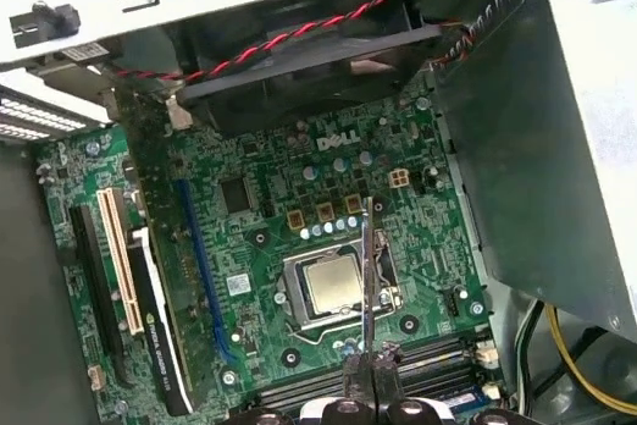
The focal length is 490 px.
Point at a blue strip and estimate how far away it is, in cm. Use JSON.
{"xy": [208, 275], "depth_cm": 28.6}
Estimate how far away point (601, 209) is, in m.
0.166
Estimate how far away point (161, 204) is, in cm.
24.4
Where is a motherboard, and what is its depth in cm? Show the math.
Location: (210, 248)
Edge pixels: (67, 284), (468, 226)
Size in the image = sqrt((468 - 67)^2 + (284 - 226)^2) = 405 px
True size: about 24.8 cm
Depth = focal length * true size / size in the image = 490 * 24.8 / 405 = 30.0 cm
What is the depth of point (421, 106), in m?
0.305
